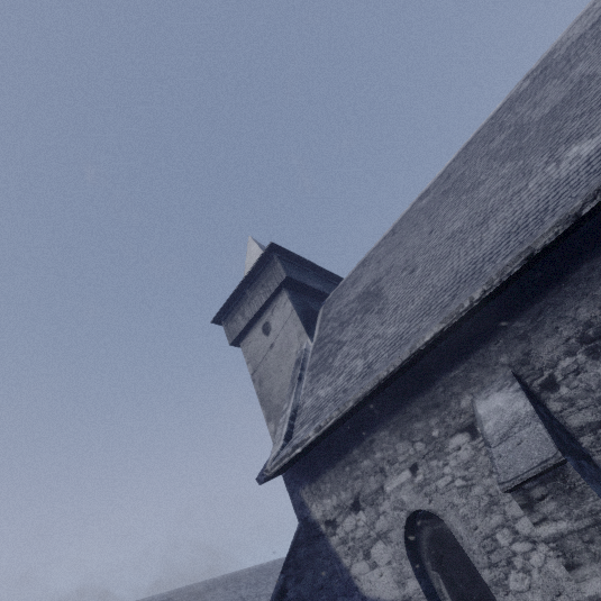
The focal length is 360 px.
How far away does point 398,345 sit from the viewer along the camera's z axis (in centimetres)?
645

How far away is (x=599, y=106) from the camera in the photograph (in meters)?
6.17

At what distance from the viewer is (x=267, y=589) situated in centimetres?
2206

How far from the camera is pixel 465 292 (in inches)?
221

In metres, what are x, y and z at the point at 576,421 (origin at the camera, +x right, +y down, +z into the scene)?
(3.29, 1.46, 4.35)

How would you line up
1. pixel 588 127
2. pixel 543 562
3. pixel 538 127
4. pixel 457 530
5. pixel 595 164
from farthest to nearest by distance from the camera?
pixel 538 127
pixel 588 127
pixel 595 164
pixel 457 530
pixel 543 562

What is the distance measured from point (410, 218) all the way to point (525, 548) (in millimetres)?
8768

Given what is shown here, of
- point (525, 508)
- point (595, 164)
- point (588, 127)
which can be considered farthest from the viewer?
point (588, 127)

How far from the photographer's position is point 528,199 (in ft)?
19.9

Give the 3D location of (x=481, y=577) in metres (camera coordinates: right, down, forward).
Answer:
(2.47, 3.81, 4.79)

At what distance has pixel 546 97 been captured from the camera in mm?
8303

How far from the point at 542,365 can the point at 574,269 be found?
131cm

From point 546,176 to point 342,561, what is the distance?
23.6 ft

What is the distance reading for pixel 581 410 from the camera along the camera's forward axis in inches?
171

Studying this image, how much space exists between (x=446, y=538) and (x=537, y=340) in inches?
125

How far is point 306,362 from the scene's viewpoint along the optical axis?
10.5 meters

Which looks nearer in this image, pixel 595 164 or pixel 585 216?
pixel 585 216

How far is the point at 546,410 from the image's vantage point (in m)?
4.47

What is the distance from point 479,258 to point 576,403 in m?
2.61

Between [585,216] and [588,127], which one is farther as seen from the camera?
[588,127]

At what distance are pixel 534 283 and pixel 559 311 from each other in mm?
506

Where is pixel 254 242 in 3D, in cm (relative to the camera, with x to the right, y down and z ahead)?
(-233, -286, 1815)

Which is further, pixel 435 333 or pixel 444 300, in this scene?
pixel 444 300
